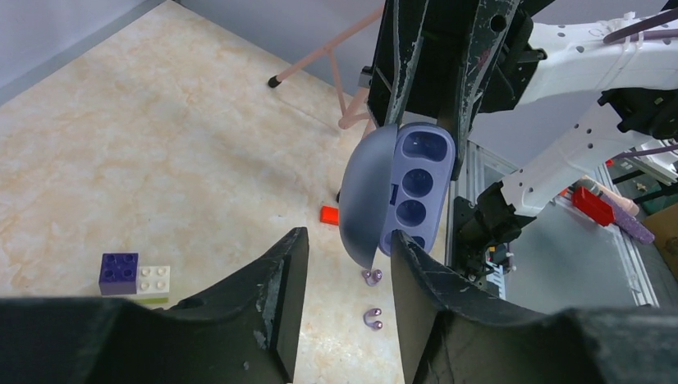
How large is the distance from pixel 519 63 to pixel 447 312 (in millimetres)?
299

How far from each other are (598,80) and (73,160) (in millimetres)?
632

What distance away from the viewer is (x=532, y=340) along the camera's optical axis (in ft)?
0.127

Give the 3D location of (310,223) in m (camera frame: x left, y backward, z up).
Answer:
(0.045, -0.574, -0.051)

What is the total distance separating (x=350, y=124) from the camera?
0.694 metres

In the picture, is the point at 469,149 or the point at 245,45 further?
the point at 469,149

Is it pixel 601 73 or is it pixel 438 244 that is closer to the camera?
pixel 601 73

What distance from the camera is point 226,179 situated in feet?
1.830

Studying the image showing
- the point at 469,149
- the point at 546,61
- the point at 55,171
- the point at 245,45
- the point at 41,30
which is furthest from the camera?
the point at 469,149

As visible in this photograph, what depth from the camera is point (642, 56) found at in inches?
12.71

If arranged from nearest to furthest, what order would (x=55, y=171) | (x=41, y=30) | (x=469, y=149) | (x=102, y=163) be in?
1. (x=55, y=171)
2. (x=102, y=163)
3. (x=41, y=30)
4. (x=469, y=149)

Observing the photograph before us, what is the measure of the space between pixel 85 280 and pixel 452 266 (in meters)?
0.551

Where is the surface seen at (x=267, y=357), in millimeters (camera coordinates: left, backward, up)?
(16, -79, -37)

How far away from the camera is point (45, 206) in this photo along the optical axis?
1.430ft

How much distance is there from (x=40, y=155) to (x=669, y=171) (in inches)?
64.94

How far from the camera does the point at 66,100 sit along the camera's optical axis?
52.5cm

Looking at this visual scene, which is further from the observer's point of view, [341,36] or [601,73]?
[341,36]

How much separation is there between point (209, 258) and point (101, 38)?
0.453m

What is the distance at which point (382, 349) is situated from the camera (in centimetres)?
50.2

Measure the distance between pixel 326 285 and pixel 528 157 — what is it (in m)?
0.665

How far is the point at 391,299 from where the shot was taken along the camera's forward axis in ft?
1.819

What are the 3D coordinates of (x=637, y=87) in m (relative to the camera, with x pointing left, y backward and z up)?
(-0.338, -0.390, 0.118)

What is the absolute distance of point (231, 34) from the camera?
765 mm
